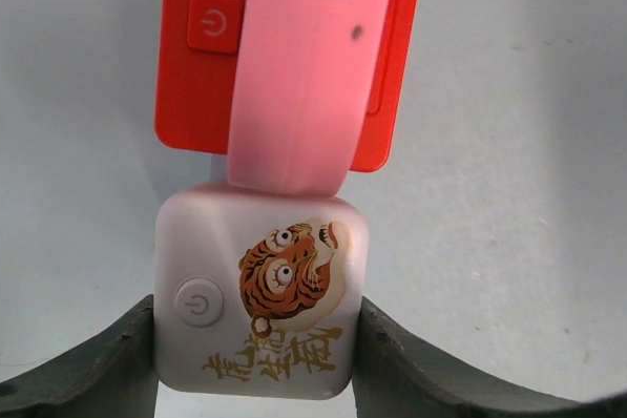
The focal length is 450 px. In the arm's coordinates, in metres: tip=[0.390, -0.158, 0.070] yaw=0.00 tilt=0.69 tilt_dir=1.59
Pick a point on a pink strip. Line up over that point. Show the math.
Pink strip: at (309, 39)
Spot straight below the gripper: (259, 307)
Error right in the image ≈ 0.014 m
Error up in the image ≈ 0.076 m
Image right, in the arm's axes = (cos(yaw), sin(yaw)) = (cos(0.00), sin(0.00)) = (1.000, 0.000)
Image up, in the arm's axes = (-sin(yaw), cos(yaw)) = (0.000, 1.000)
Move = error right × image right + error up × image up = 0.014 × (1.000, 0.000) + 0.076 × (0.000, 1.000) = (0.014, 0.076) m
New position = tip + move = (0.390, -0.158) + (0.014, 0.076) = (0.404, -0.082) m
Length of the move = √(0.014² + 0.076²) = 0.077 m
Lined up to begin with (within 0.02 m)? 0.077 ≥ 0.02, so no
